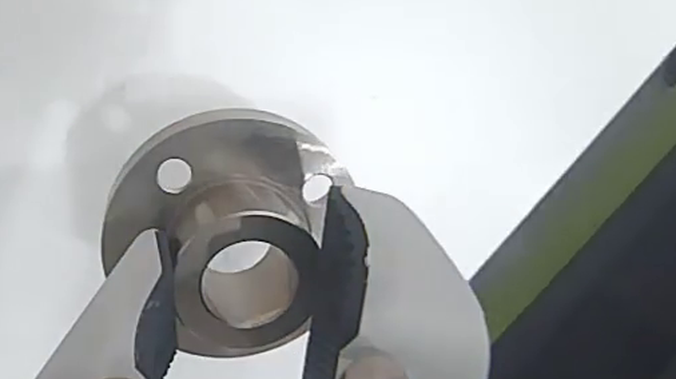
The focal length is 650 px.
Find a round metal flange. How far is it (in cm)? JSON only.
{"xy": [237, 183], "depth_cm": 12.4}
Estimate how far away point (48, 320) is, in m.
0.188
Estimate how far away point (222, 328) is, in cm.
12.3
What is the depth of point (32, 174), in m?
0.172
